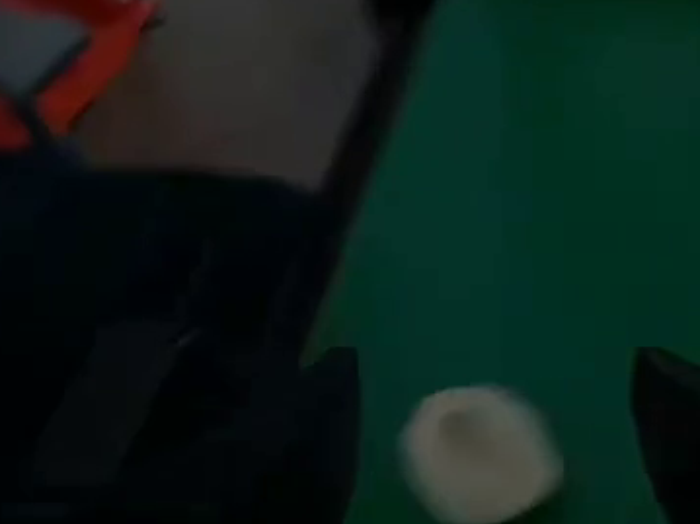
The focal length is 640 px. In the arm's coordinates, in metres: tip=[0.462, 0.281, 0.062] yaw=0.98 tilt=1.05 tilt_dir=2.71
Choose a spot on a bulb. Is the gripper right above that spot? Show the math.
Bulb: at (480, 456)
Spot straight below the gripper: (548, 469)
Offset right in the picture ~ -0.015 m
Offset up in the picture ~ 0.003 m
Picture right, in the arm's axes = (cos(yaw), sin(yaw)) = (cos(0.98), sin(0.98)) = (0.557, 0.830)
Picture up, in the arm's axes = (-sin(yaw), cos(yaw)) = (-0.830, 0.557)
Move = offset right * picture right + offset up * picture up = -0.015 * (0.557, 0.830) + 0.003 * (-0.830, 0.557) = (-0.011, -0.011) m
New position = tip + move = (0.462, 0.281) + (-0.011, -0.011) = (0.451, 0.270) m
Length of the move = sqrt((-0.011)**2 + (-0.011)**2) = 0.016 m
Lined up (within 0.02 m)? 0.016 < 0.02, so yes
